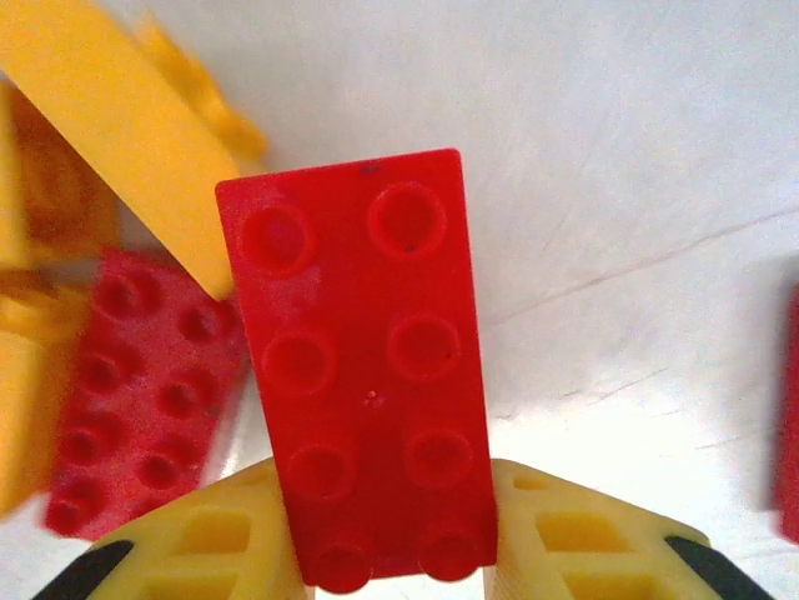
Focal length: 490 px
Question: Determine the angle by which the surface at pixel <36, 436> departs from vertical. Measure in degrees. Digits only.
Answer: 6

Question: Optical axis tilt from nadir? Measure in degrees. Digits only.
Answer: 8

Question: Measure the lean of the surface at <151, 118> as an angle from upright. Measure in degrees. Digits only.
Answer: 83

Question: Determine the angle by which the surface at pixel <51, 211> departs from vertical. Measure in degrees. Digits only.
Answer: 2

